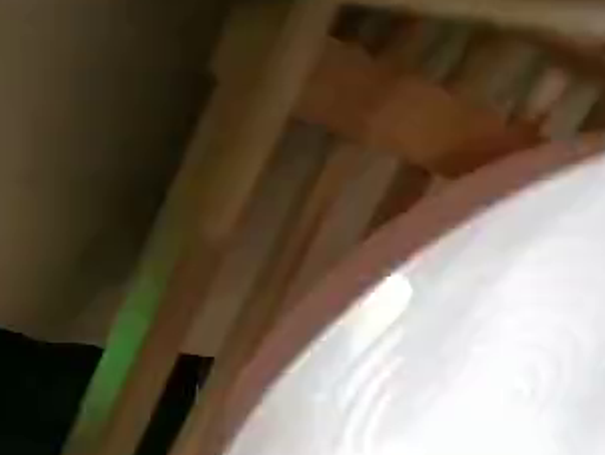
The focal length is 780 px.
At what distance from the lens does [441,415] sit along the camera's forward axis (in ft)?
0.759

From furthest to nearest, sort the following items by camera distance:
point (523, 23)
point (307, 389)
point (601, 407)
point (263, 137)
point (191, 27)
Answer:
point (191, 27), point (601, 407), point (307, 389), point (263, 137), point (523, 23)

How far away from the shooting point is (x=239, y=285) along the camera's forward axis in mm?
190

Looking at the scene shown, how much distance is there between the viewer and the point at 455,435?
0.239 m

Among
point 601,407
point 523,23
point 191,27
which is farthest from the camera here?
point 191,27

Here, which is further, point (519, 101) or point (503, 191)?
point (519, 101)

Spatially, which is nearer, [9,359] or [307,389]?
[307,389]

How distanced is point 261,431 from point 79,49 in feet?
0.822

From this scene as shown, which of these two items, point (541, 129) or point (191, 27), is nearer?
point (541, 129)

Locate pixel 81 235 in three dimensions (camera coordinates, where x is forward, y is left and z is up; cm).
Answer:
(53.9, 15.6, -0.6)

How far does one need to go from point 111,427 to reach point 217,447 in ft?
0.086

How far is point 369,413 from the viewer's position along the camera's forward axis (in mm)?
215

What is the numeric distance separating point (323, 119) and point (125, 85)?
0.249 metres

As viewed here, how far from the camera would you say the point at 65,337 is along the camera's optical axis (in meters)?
0.722

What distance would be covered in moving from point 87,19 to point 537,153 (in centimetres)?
26.4

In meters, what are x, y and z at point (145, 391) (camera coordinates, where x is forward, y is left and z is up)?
(0.175, 0.036, -0.038)

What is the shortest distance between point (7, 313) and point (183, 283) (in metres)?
0.558

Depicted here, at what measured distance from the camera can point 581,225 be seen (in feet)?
0.599

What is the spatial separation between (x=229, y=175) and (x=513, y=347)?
0.104m

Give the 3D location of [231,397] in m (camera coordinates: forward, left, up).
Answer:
(0.171, 0.016, -0.038)

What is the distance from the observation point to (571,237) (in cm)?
18.6

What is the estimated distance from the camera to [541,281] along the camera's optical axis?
19.9cm

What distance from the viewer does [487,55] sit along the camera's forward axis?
0.190 m
